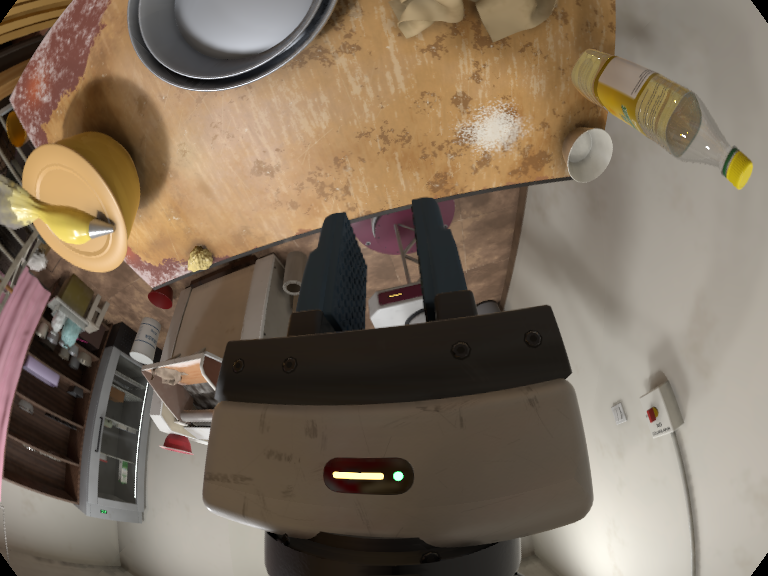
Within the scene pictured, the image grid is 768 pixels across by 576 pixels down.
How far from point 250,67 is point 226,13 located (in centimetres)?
9.8

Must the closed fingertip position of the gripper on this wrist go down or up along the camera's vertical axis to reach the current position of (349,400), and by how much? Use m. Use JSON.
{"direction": "down", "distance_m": 0.050}

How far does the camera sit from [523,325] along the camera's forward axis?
0.062m

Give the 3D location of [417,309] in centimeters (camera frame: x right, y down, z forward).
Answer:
(11.3, 7.2, 94.0)

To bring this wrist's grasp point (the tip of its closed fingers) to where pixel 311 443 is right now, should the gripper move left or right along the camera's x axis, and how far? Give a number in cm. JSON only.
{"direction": "left", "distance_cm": 1.7}

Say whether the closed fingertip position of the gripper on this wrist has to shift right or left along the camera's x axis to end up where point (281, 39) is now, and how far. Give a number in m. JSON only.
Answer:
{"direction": "left", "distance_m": 0.113}

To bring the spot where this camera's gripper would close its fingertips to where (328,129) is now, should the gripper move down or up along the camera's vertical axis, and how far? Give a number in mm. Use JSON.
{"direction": "up", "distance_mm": 181}

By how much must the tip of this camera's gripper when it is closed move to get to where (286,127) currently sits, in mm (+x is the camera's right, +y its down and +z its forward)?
(-127, -183, 178)

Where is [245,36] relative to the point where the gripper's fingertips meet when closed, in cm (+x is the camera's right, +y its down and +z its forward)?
(-15.3, -25.2, 6.4)

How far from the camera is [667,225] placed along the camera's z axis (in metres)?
0.479

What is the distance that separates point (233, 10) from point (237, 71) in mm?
93

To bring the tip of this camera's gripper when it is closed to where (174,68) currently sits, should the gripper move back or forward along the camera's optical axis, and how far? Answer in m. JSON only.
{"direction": "forward", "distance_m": 0.034}

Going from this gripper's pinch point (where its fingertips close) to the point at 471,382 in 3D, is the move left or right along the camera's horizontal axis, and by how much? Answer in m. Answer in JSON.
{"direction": "right", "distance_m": 0.018}

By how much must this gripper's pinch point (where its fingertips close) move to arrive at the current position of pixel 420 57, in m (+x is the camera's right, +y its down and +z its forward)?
(0.042, -0.252, 0.126)

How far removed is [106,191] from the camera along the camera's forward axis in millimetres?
197

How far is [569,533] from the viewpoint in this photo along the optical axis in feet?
3.592

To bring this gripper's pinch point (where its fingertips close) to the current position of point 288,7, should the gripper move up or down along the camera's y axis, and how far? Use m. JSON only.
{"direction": "up", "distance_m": 0.272}

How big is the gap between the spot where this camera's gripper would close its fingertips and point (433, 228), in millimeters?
36

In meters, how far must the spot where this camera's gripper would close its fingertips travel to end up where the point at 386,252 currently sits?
1.504

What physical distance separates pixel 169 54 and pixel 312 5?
158 millimetres
